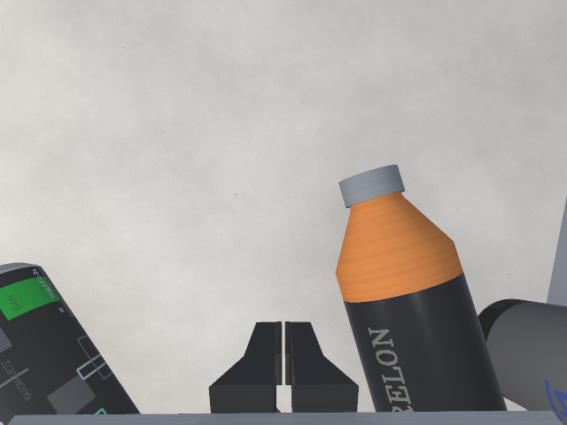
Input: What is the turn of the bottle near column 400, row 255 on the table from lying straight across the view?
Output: 74°
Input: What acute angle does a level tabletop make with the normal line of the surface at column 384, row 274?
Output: 61°
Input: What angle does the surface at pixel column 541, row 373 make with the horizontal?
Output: 90°
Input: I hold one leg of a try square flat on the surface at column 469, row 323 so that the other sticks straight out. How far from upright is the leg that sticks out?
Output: 33°
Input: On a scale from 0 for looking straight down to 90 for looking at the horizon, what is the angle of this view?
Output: 8°
